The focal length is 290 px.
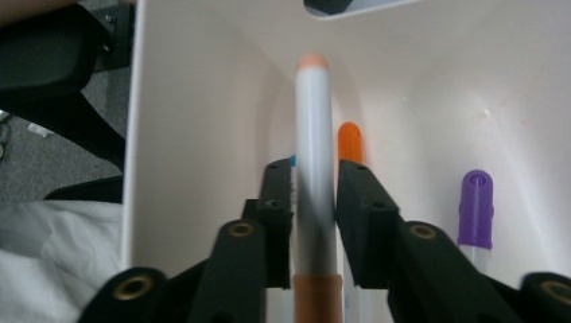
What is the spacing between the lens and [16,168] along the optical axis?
1.051 m

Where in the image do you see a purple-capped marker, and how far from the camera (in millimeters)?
[476,207], 167 millimeters

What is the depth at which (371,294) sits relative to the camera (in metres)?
0.165

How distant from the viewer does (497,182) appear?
0.180 m

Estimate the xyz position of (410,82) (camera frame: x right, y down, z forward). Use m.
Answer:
(0.083, -0.053, 0.192)

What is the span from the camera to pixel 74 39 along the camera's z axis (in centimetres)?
24.3

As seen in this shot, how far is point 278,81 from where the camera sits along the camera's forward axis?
0.171 meters

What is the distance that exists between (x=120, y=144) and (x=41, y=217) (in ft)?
0.457

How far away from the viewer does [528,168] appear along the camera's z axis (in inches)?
6.94

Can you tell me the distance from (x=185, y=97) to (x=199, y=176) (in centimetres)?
2.6

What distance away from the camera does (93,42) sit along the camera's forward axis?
0.254m

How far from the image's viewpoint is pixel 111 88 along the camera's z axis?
1102 mm

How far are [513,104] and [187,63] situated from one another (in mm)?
194

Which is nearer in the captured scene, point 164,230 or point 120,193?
point 164,230

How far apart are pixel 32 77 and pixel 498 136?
347 millimetres

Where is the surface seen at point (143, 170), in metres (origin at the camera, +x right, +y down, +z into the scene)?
(-0.034, 0.002, 0.070)

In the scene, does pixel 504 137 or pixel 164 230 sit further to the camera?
pixel 504 137

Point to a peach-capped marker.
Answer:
(313, 167)

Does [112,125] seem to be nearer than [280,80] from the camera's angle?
No

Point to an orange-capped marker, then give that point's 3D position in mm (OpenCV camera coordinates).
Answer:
(350, 143), at (43, -13, 189)
